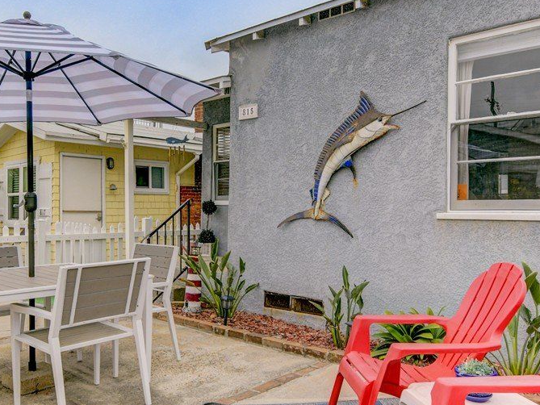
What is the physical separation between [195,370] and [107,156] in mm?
8143

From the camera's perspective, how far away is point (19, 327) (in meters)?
3.40

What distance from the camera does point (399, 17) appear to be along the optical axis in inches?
192

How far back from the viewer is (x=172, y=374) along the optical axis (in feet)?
13.3

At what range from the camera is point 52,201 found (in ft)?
34.5

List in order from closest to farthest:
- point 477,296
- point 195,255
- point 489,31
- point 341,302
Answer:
point 477,296, point 489,31, point 341,302, point 195,255

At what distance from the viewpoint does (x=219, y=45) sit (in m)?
6.30

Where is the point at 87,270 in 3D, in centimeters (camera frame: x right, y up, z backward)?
(-117, -43, -305)

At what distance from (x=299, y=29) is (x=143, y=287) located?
3489mm

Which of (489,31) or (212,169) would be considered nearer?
(489,31)

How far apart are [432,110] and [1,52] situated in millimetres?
3733

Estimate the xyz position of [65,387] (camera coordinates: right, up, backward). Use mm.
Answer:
(-1589, -1431, -3690)

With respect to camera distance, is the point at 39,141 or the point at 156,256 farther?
the point at 39,141

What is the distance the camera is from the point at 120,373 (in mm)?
4022

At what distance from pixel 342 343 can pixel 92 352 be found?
2369 mm

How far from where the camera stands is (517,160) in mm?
4351

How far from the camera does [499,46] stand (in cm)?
444

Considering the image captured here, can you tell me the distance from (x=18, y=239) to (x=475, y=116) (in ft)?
19.4

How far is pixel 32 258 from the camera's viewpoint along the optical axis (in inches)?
147

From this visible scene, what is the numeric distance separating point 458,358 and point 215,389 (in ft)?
5.76

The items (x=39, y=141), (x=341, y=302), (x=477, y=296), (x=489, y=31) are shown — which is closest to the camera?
(x=477, y=296)

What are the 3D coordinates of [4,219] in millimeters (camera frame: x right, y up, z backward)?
(-6580, -407, -11701)

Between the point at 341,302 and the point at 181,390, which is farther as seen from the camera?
the point at 341,302
